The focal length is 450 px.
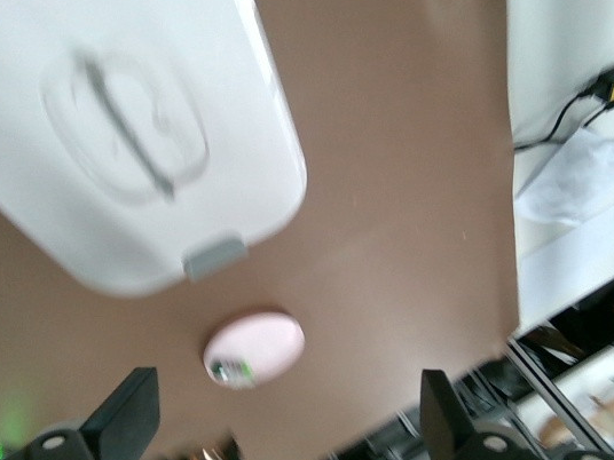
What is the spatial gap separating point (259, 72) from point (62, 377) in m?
0.587

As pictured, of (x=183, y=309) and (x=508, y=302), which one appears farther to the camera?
(x=508, y=302)

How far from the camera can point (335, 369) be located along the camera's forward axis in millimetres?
964

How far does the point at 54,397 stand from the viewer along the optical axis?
0.703 meters

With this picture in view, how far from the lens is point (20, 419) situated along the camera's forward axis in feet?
2.310

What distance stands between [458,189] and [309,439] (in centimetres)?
76.4

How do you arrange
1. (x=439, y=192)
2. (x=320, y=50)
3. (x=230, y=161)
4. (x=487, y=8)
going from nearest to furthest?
(x=230, y=161)
(x=320, y=50)
(x=487, y=8)
(x=439, y=192)

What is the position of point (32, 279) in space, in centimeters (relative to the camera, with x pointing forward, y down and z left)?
(55.9, 6.2, 34.2)

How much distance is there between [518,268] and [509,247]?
0.100m

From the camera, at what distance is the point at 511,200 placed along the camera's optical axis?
82.6 centimetres

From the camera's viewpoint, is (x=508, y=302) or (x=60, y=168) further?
(x=508, y=302)

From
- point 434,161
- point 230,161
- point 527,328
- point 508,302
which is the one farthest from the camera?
point 527,328

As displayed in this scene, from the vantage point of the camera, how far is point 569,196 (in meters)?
0.878

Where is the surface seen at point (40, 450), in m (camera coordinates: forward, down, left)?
(0.103, 0.051, 0.061)

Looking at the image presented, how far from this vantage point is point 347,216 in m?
0.692

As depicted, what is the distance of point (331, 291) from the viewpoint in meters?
0.793

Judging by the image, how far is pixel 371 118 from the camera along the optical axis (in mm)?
594

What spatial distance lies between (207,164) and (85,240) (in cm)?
12.3

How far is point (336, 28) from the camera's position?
19.68 inches

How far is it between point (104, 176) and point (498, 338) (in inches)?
44.18

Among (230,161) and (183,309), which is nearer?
(230,161)

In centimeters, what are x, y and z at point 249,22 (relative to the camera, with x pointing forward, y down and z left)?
(32.2, -15.2, 4.2)

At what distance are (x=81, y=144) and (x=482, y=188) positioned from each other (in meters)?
0.647
